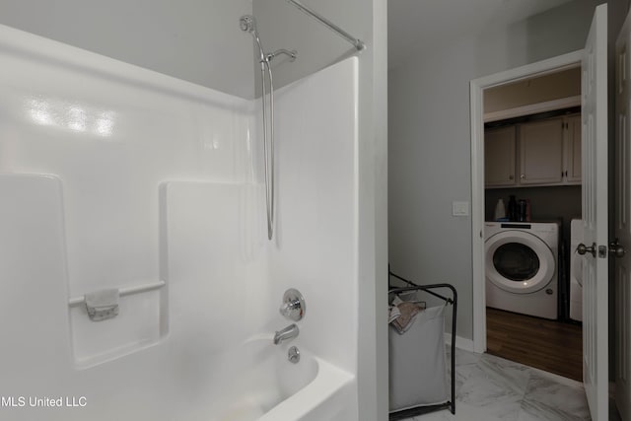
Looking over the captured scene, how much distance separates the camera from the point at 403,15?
192 cm

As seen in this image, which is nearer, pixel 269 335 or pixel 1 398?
pixel 1 398

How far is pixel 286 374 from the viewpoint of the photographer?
4.03 ft

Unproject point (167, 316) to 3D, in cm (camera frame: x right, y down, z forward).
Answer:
(-60, 43, 113)

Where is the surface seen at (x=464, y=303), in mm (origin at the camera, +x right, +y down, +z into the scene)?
(1183, 734, 2219)

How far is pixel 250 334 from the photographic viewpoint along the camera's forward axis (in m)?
1.39

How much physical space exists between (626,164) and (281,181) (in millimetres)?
1604

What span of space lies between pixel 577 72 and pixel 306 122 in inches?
117

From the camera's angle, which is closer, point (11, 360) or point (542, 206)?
point (11, 360)

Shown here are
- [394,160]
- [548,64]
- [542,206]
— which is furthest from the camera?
[542,206]

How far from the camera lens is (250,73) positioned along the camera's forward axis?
5.13ft

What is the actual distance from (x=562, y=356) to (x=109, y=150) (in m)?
3.08

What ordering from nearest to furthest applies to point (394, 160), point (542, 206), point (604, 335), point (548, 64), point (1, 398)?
point (1, 398) → point (604, 335) → point (548, 64) → point (394, 160) → point (542, 206)

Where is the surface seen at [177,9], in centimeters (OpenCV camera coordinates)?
(-63, -92, 128)

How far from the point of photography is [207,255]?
126 cm

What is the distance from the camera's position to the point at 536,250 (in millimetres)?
2701

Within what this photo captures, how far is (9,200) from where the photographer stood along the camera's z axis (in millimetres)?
815

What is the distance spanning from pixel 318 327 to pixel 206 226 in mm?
652

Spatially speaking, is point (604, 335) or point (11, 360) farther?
point (604, 335)

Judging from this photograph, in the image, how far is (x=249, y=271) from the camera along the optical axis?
140 centimetres

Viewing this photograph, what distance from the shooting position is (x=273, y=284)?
1.38 metres

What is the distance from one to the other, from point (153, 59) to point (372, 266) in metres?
1.27

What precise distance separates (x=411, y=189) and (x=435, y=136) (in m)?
0.49
